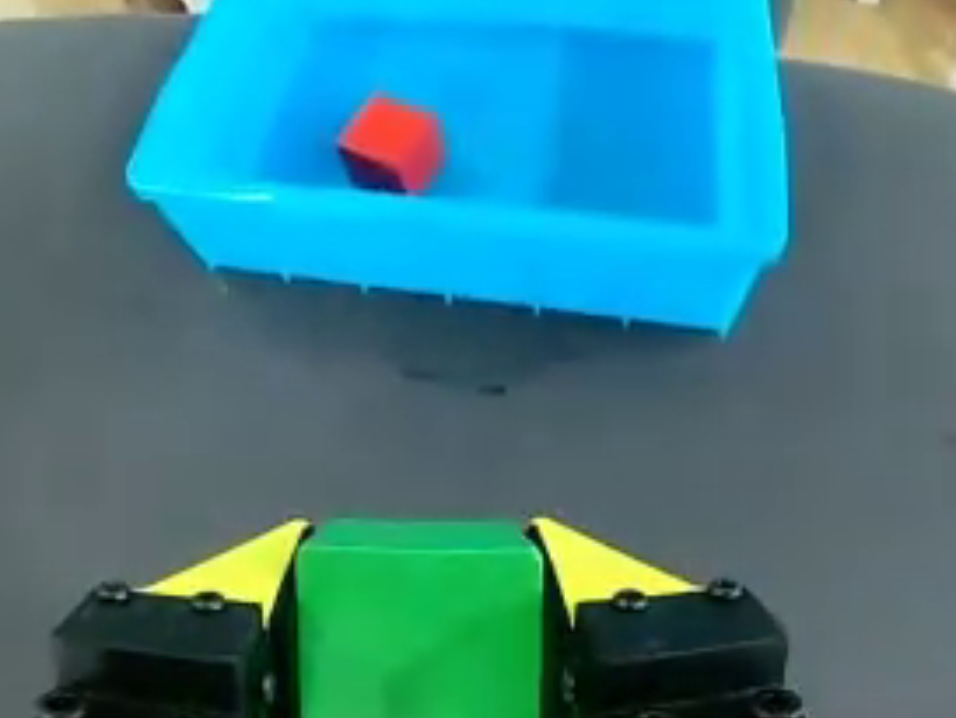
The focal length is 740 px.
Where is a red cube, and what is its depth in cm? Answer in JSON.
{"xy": [397, 148], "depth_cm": 28.8}
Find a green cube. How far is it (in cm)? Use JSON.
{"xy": [418, 611], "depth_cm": 9.0}
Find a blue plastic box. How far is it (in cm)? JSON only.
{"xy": [583, 43], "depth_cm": 33.8}
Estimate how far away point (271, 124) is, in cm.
34.0
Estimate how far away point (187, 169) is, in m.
0.279
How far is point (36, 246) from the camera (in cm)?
32.9
